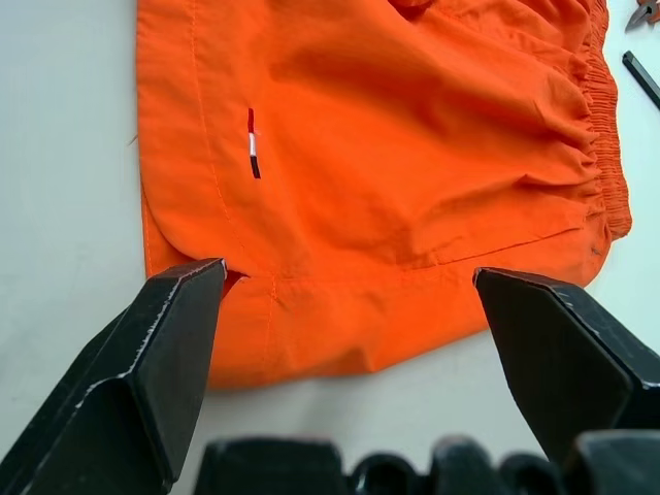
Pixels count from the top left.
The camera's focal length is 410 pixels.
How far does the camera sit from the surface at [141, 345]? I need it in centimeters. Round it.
Maybe 6cm.

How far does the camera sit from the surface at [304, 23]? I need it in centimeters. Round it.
Maybe 19cm.

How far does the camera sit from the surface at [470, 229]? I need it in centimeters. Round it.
Maybe 23cm.

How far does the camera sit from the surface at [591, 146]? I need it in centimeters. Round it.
Maybe 30cm.

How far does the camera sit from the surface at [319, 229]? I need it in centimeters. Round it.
Maybe 18cm.

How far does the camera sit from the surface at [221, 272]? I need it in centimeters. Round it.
Maybe 10cm.

